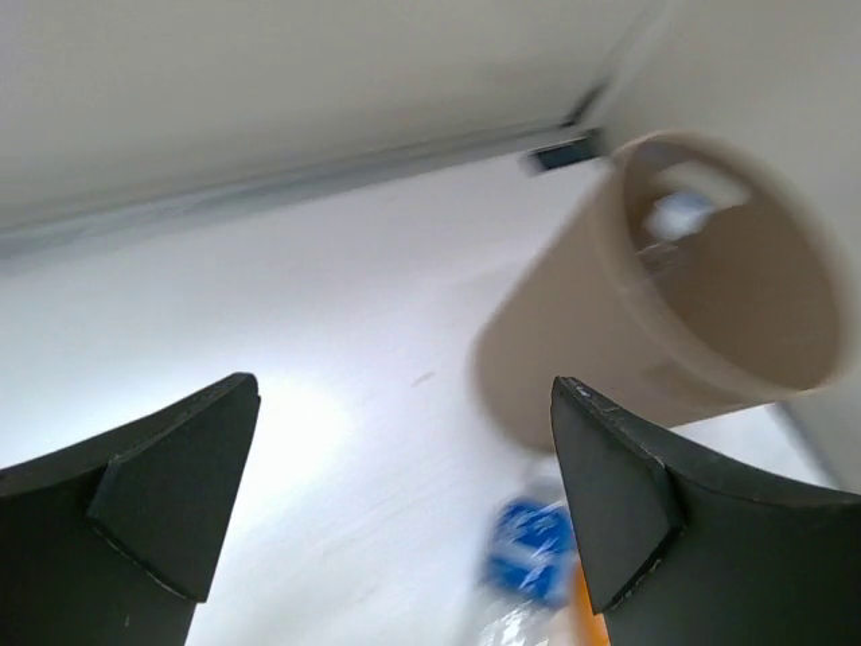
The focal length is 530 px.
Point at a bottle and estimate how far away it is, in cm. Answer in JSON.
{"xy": [528, 571], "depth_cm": 40.6}
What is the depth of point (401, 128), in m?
0.586
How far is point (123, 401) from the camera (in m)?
0.404
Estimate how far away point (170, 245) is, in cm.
46.3
